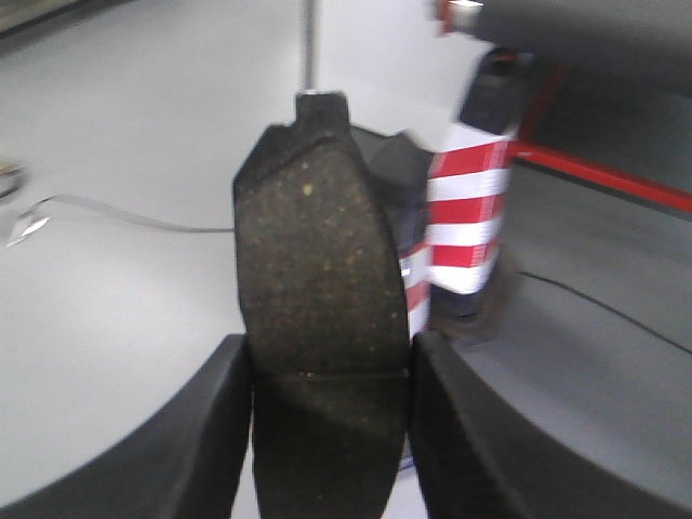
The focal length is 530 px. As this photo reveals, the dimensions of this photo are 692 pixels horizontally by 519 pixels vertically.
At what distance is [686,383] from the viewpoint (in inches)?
50.24

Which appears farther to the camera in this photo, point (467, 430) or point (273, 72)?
point (273, 72)

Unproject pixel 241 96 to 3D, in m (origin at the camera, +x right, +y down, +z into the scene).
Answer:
(-0.360, -0.555, 2.125)

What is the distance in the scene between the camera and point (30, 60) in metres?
2.30

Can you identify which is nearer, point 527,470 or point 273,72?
point 527,470

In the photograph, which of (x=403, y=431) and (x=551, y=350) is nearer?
(x=403, y=431)

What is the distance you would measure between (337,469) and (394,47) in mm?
1588

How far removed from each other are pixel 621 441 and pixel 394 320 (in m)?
1.29

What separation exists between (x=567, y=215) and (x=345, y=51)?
86.9cm

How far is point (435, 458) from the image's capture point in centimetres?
10.1

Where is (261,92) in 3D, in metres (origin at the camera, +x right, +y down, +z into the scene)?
(-0.287, -0.580, 2.155)

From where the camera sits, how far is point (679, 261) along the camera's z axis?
61.06 inches

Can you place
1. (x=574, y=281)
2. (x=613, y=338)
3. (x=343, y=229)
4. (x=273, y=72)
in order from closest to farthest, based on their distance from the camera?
1. (x=343, y=229)
2. (x=613, y=338)
3. (x=574, y=281)
4. (x=273, y=72)

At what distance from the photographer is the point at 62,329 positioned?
1.32 m

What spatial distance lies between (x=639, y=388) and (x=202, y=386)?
1.42 metres

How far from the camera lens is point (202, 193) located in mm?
1709

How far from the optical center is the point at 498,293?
4.614 ft

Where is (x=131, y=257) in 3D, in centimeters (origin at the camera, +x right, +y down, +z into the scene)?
(-56.1, 6.1, 149.6)

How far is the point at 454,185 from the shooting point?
3.830ft

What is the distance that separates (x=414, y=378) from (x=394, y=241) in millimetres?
31

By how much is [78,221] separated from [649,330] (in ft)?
5.29

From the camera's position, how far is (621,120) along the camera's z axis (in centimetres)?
201.0

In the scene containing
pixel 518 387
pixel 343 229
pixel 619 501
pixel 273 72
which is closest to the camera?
pixel 619 501
